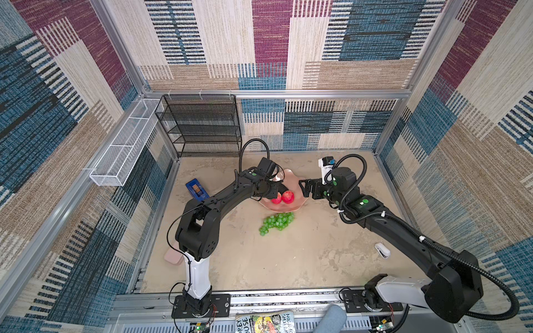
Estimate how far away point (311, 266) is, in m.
0.834
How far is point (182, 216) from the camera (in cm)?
52.4
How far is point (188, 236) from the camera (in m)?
0.516
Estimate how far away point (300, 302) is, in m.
0.766
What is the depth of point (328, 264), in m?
0.840
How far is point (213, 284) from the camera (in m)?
0.801
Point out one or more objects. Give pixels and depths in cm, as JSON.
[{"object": "green grape bunch", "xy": [279, 221], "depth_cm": 90.0}, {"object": "grey padded cylinder", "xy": [334, 319], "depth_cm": 69.6}]
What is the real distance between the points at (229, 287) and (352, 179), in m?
0.595
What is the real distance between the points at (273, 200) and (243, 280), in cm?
35.2
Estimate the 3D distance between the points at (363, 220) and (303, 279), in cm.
39.0
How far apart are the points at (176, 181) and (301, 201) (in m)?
0.665
